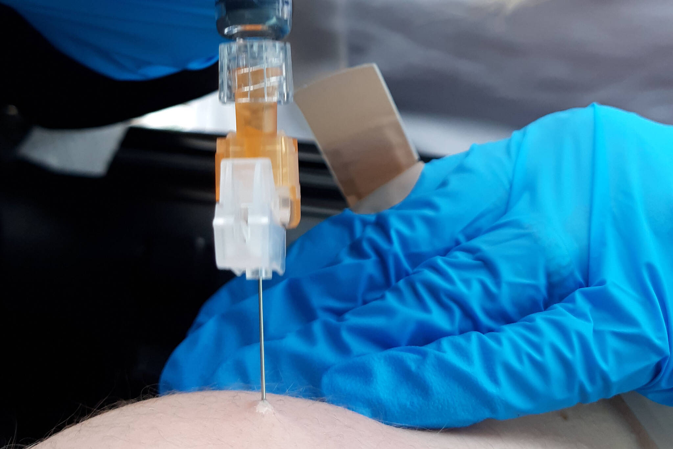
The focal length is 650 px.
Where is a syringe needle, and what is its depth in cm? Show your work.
Position in the image: (262, 341)
Opposite edges: (260, 270), (263, 399)
Size in pixels = √((263 - 260)² + (399 - 270)²) = 129 px
Actual size ≈ 2.2 cm
Depth = focal length · actual size / size in pixels = 650 · 2.2 / 129 = 11.1 cm
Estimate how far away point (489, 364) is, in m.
0.145
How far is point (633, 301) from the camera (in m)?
0.153
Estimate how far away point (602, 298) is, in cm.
15.5
